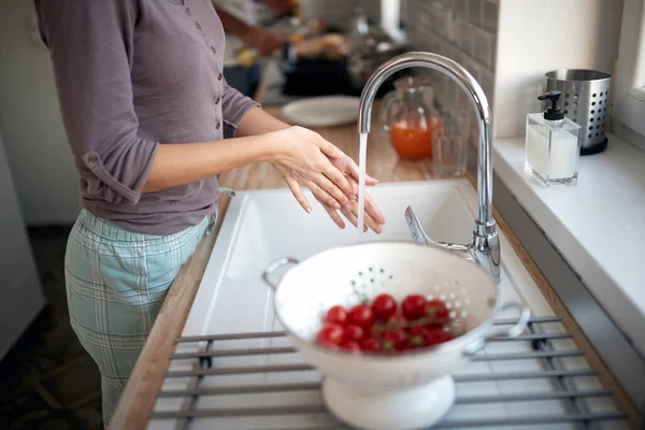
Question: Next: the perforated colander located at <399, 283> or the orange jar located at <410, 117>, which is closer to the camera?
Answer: the perforated colander

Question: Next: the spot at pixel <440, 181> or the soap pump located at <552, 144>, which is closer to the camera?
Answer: the soap pump located at <552, 144>

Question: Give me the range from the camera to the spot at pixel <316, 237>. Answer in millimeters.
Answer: 2010 mm

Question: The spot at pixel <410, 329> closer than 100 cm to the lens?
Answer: no

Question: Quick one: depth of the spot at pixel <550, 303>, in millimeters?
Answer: 1507 mm

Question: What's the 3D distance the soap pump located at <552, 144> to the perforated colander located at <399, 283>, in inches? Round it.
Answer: 17 in

